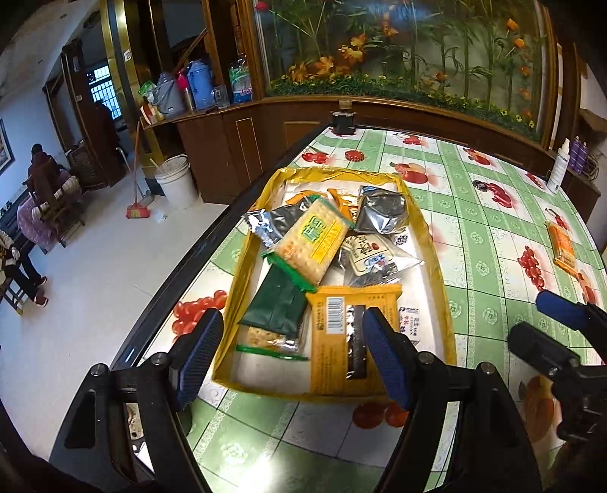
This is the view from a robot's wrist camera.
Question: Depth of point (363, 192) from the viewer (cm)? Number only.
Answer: 27.6

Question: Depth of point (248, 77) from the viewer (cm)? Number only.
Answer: 110.0

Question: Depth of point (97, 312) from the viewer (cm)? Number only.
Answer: 111.3

